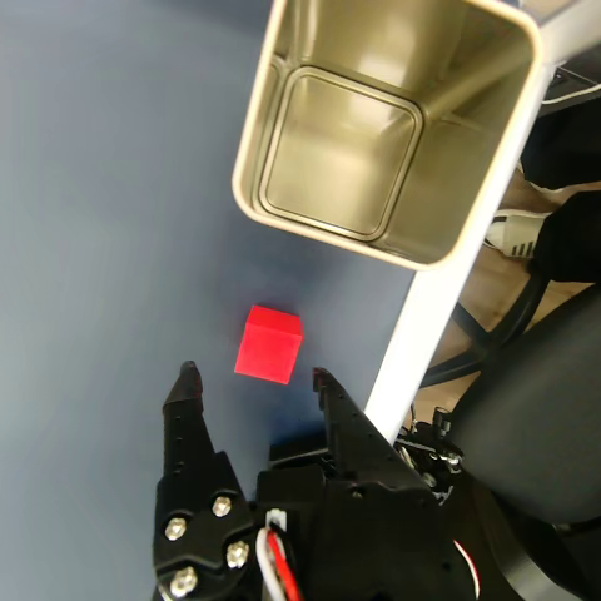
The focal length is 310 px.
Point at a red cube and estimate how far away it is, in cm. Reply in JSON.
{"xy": [269, 343], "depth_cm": 17.1}
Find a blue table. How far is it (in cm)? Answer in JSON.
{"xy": [38, 226], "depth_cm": 18.7}
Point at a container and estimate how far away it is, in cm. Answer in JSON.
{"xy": [388, 124], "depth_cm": 17.4}
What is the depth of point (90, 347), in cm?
20.5
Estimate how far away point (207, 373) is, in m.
0.21
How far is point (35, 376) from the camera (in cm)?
20.8
